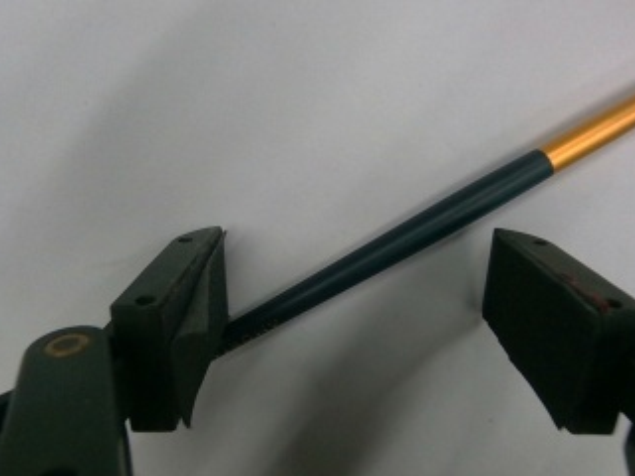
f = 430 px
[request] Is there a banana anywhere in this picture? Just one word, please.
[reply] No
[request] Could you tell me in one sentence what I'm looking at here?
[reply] A slim, dark stick with a shiny gold section lies diagonally on a plain pale surface, between the black jaws of a gripper.
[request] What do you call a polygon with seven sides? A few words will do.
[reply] A heptagon
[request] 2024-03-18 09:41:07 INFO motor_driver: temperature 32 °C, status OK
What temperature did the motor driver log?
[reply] The motor driver logged a temperature of 32 °C.
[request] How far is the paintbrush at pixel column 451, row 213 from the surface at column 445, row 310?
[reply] 0.025 meters.
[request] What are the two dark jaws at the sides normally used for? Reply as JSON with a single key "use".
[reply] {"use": "gripping and holding objects"}
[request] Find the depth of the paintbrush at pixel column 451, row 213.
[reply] 0.100 meters.
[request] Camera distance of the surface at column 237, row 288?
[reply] 0.105 meters.
